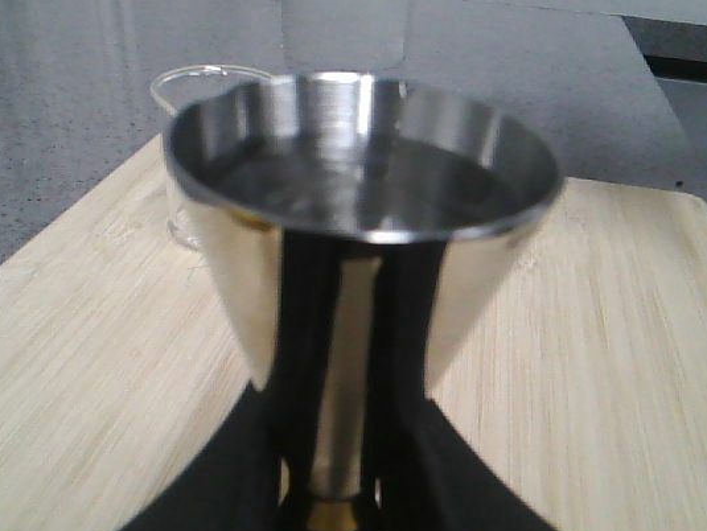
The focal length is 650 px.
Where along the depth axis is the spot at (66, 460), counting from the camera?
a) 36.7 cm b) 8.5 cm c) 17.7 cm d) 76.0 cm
c)

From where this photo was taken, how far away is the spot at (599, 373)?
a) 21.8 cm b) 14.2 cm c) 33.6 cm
a)

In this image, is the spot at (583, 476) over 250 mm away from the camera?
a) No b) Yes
a)

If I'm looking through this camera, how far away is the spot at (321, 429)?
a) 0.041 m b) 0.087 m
b)

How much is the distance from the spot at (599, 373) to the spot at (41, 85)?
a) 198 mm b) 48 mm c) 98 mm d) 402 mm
d)

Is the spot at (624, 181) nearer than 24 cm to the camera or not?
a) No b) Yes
a)

